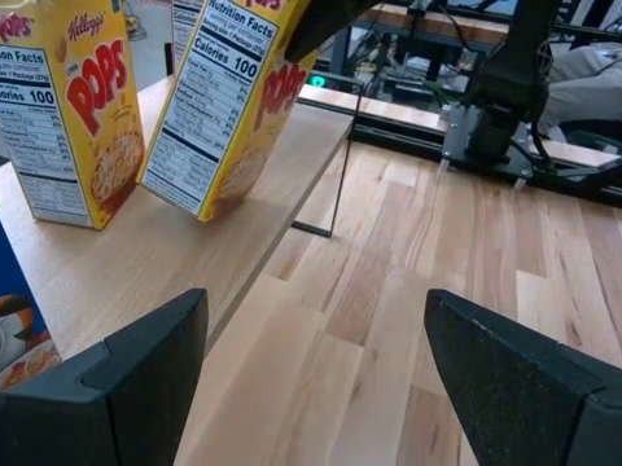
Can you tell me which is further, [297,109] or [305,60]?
[297,109]

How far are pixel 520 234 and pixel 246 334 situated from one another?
368 mm

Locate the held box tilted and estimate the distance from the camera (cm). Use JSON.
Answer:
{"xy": [236, 97], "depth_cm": 18.9}

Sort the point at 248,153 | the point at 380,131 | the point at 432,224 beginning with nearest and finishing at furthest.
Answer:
1. the point at 248,153
2. the point at 432,224
3. the point at 380,131

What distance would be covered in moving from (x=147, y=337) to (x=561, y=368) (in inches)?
2.74

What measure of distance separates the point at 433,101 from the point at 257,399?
263.7cm

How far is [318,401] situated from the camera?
330 millimetres

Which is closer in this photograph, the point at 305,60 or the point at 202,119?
the point at 202,119

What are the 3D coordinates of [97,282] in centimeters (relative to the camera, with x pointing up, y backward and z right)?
(-2.5, -20.5, -10.8)

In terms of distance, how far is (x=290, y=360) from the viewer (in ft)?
1.166

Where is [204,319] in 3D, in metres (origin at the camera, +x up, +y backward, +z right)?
(-0.021, -0.101, -0.026)

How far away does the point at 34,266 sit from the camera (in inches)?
8.17

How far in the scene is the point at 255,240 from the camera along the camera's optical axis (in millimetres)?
246

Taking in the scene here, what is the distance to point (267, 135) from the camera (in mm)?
234

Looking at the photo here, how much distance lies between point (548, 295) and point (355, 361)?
236mm

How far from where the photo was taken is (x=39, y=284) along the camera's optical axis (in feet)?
0.654

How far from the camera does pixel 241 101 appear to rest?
7.45 inches

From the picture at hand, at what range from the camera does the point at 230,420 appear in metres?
0.309
